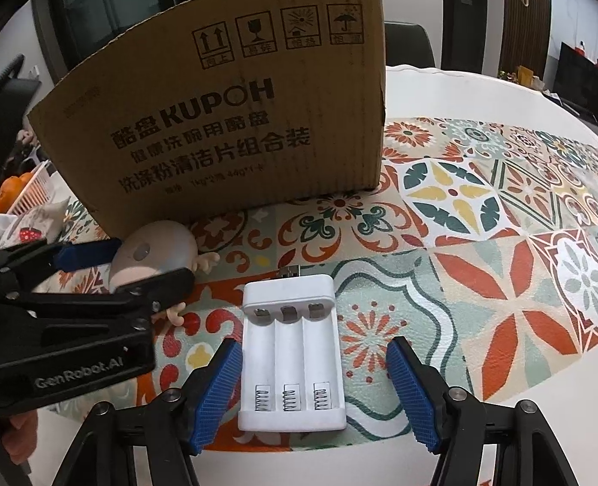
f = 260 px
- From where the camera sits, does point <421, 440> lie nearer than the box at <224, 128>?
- Yes
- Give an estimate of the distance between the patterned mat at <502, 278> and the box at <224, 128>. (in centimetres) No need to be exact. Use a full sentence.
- The distance of the patterned mat at <502, 278> from the box at <224, 128> is about 19 cm.
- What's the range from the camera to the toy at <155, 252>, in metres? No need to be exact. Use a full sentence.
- In this image, the depth of the toy at <155, 252> is roughly 0.14 m.
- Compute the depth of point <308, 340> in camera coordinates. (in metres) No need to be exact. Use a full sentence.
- Point <308, 340> appears at a camera distance of 0.12 m.
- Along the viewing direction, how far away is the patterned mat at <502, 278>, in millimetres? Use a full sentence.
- The estimated depth of the patterned mat at <502, 278> from the camera is 126 mm.
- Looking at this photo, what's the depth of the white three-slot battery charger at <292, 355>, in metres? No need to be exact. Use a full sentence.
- The white three-slot battery charger at <292, 355> appears at a camera distance of 0.11 m.
